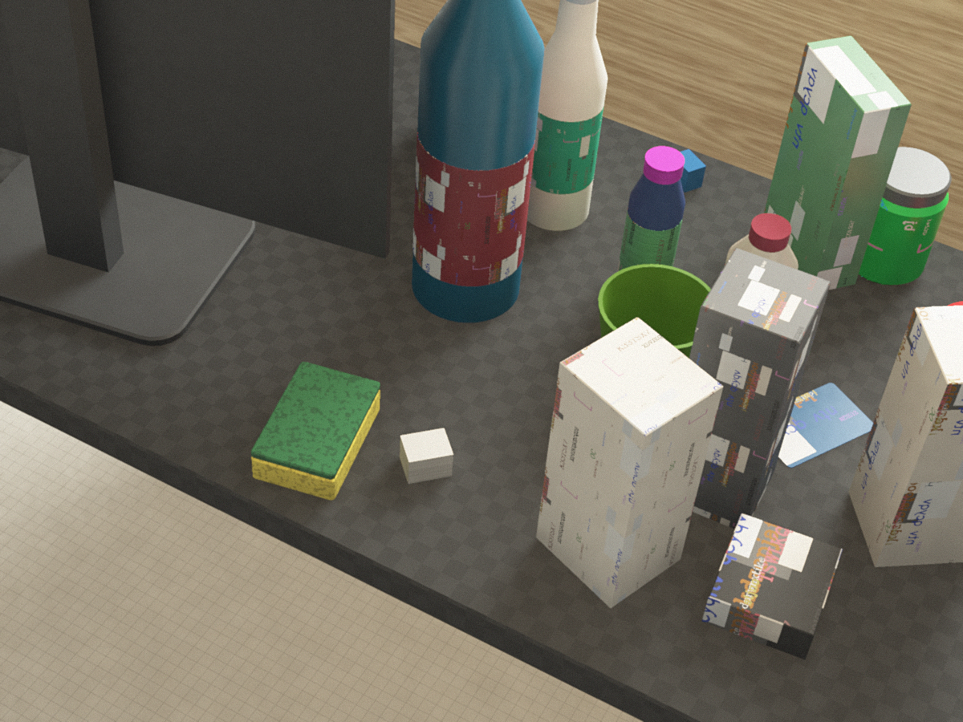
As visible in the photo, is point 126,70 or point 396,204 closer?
point 126,70

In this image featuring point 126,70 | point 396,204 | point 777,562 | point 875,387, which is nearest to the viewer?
point 777,562

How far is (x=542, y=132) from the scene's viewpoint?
4.153 ft

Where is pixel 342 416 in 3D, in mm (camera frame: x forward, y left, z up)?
(1130, 100, -40)

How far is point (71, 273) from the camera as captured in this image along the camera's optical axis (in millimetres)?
1246

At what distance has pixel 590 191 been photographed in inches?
52.10

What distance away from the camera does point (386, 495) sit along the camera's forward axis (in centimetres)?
112.0

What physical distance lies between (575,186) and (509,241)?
0.126 meters

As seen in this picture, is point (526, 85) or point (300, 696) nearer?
point (526, 85)

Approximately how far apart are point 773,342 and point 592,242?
1.181 ft

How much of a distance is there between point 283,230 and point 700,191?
367 millimetres

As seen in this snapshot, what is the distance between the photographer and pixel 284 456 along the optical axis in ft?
3.613

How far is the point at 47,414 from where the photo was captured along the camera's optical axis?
117.4 cm

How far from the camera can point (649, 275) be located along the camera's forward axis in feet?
3.916

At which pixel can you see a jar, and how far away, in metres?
(907, 218), 1.249 metres

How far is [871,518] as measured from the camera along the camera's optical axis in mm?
1102

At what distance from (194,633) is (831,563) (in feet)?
3.711

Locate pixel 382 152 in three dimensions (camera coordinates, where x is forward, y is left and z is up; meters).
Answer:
(1.099, 0.070, 0.146)
